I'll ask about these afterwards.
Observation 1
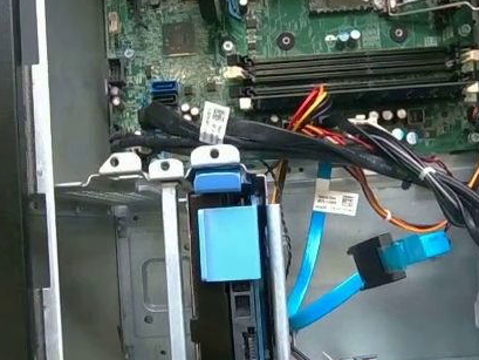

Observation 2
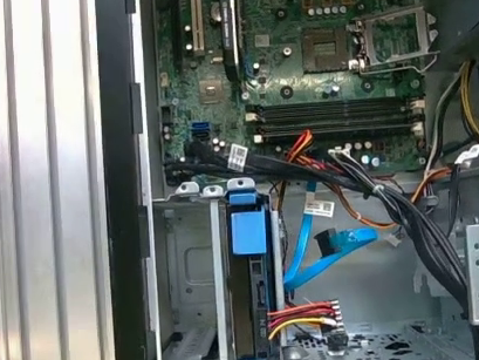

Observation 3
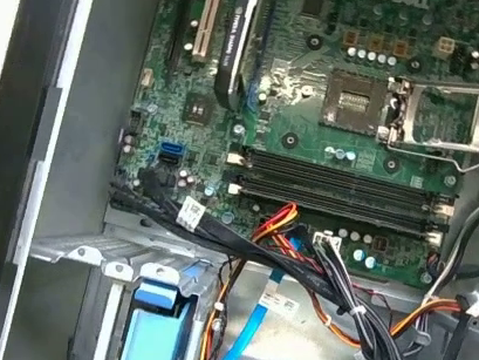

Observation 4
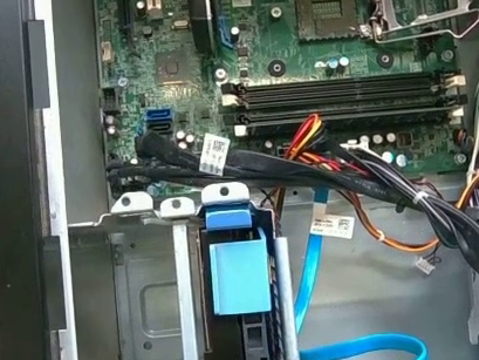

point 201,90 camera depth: 31.8 cm
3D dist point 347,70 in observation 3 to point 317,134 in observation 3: 5.2 cm
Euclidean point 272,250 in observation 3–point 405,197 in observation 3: 11.4 cm
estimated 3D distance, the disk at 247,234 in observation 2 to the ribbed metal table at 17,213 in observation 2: 28.5 cm
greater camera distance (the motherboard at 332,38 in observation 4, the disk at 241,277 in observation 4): the motherboard
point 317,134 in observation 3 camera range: 34.1 cm
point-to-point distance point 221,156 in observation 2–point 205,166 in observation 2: 1.7 cm
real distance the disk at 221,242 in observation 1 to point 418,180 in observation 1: 13.1 cm
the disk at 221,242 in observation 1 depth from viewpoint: 16.4 cm
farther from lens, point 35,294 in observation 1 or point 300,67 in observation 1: point 300,67 in observation 1
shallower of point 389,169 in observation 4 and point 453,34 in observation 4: point 389,169 in observation 4
